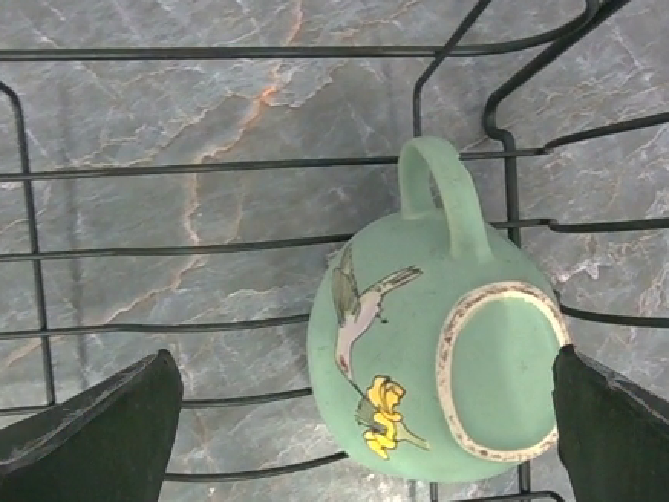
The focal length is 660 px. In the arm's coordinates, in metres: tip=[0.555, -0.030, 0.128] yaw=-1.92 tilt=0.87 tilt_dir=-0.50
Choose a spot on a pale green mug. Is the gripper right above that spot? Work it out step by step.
Pale green mug: at (435, 325)
Where the gripper would land: (337, 344)
Offset right in the picture ≈ 0.022 m
Offset up in the picture ≈ 0.007 m
Picture right, in the arm's axes = (cos(yaw), sin(yaw)) = (cos(-1.92), sin(-1.92)) = (-0.342, -0.940)
Picture up, in the arm's axes = (-sin(yaw), cos(yaw)) = (0.940, -0.342)
Move = offset right × picture right + offset up × picture up = 0.022 × (-0.342, -0.940) + 0.007 × (0.940, -0.342) = (-0.001, -0.023) m
New position = tip + move = (0.555, -0.030) + (-0.001, -0.023) = (0.554, -0.053) m
Length of the move = √((-0.001)² + (-0.023)²) = 0.023 m
Lined up (within 0.02 m)? 0.023 ≥ 0.02, so no
